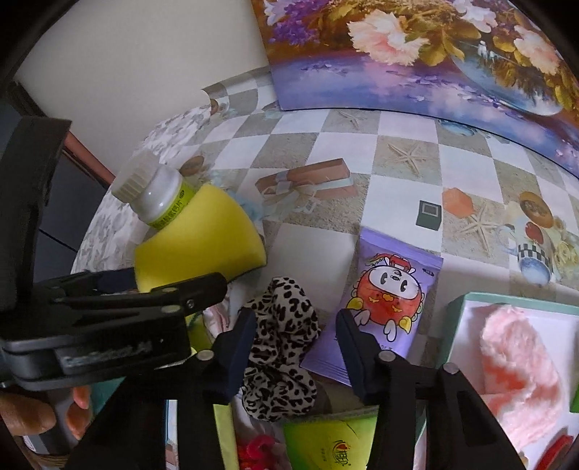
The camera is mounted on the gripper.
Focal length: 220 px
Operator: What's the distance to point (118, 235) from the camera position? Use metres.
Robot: Looks like 0.295 metres.
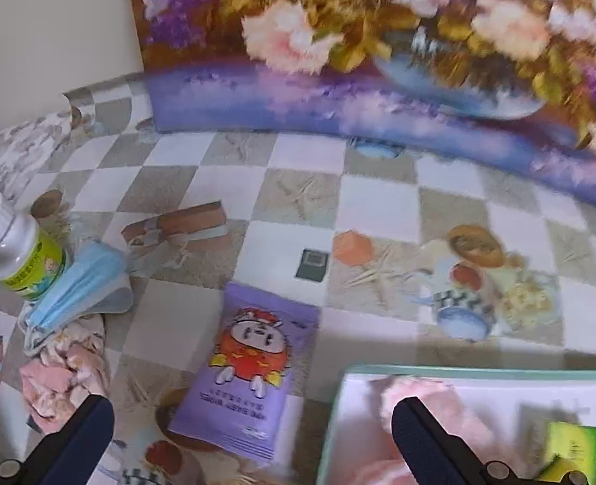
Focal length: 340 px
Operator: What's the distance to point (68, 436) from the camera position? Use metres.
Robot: Looks like 0.061 metres.
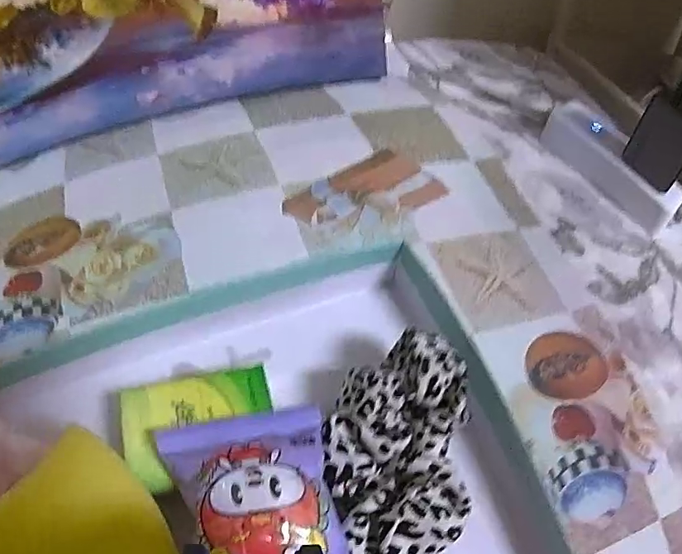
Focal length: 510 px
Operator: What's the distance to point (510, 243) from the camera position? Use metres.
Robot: Looks like 0.299 metres.
